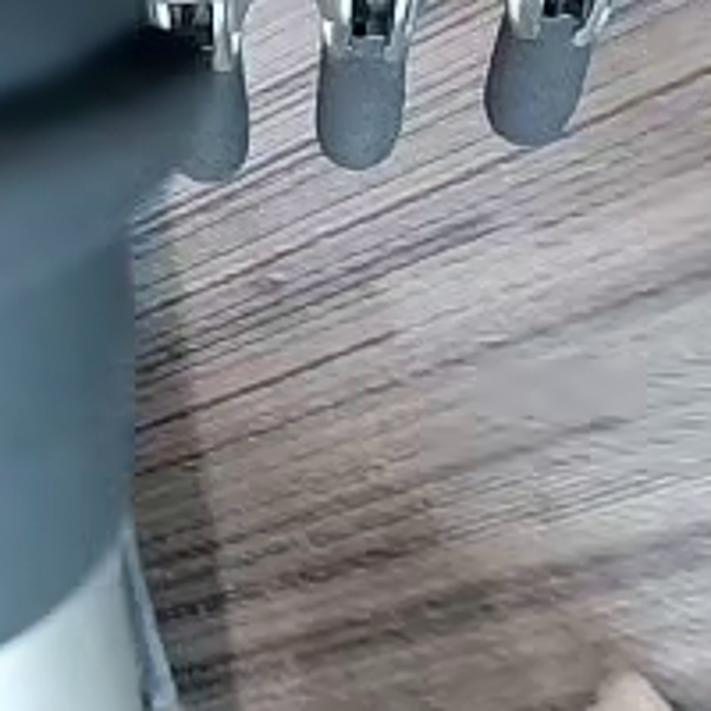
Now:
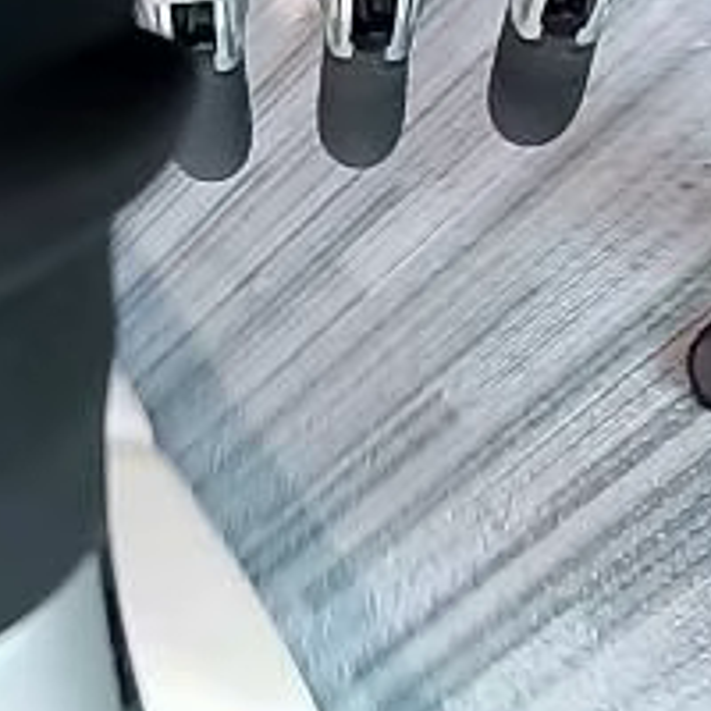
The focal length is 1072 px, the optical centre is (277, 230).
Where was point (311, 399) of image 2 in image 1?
[267, 298]
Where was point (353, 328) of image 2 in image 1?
[351, 234]
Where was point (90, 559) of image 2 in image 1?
on the gripper
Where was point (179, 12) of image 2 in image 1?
on the gripper
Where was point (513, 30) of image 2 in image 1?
on the gripper
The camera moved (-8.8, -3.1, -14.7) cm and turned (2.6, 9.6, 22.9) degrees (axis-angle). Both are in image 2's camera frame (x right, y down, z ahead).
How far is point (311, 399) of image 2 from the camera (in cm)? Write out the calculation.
In image 1: (267, 298)
Lens distortion: small
Without the rotation = (267, 298) rotated by (-2.6, -9.6, -22.9) degrees = (128, 381)
Disparity in x = 128 - 311 = -183 px
Pixels from centre = 128 - 277 = -149 px
Depth = (focal length × move right - pixels from centre × move ahead) / disparity = (1072 × (-8.8) - (-149) × (-14.7)) / (-183) = (-9433.6 - 2190.3) / (-183) = -11623.9 / (-183) = 63.5 cm
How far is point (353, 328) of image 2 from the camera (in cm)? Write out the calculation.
In image 1: (351, 234)
Lens distortion: small
Without the rotation = (351, 234) rotated by (-2.6, -9.6, -22.9) degrees = (181, 288)
Disparity in x = 181 - 353 = -172 px
Pixels from centre = 181 - 277 = -96 px
Depth = (focal length × move right - pixels from centre × move ahead) / disparity = (1072 × (-8.8) - (-96) × (-14.7)) / (-172) = (-9433.6 - 1411.2) / (-172) = -10844.8 / (-172) = 63.1 cm
